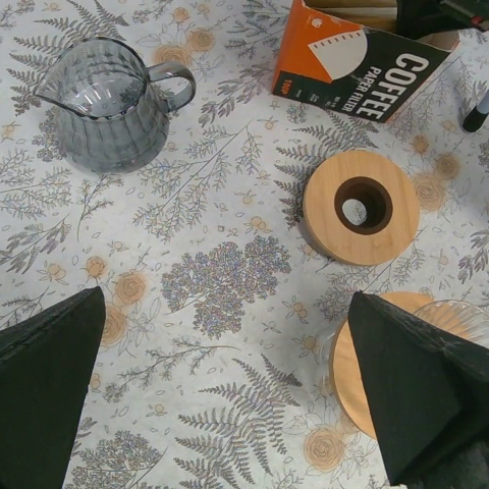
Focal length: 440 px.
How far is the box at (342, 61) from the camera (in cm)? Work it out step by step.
Actual span ≈ 13.7 cm
Endpoints: (280, 49), (426, 78)
Span in the image = √((426 − 280)² + (78 − 49)²) = 149 px
Distance from the camera = focal length × actual span / span in the image = 440 × 13.7 / 149 = 40.5 cm
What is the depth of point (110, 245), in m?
0.427
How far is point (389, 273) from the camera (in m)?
0.457
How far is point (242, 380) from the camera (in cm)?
41.7
